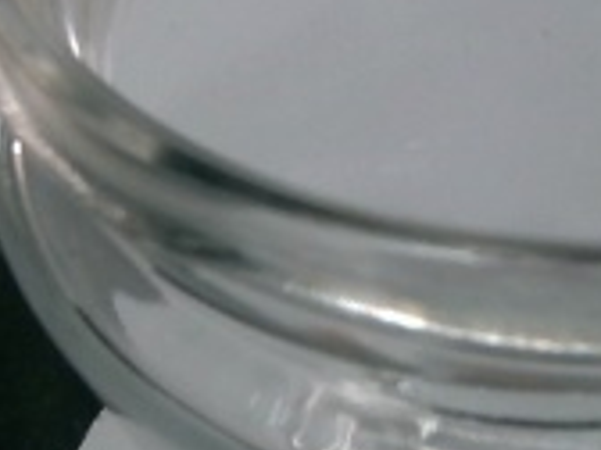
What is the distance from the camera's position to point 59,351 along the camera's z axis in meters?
0.086

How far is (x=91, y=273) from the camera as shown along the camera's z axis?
8.3cm

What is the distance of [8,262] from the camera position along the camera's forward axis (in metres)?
0.081

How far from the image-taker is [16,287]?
0.268 ft

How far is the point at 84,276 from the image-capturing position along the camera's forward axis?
0.273 feet

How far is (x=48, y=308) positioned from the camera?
0.081 meters

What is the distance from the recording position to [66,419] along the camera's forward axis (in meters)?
0.088
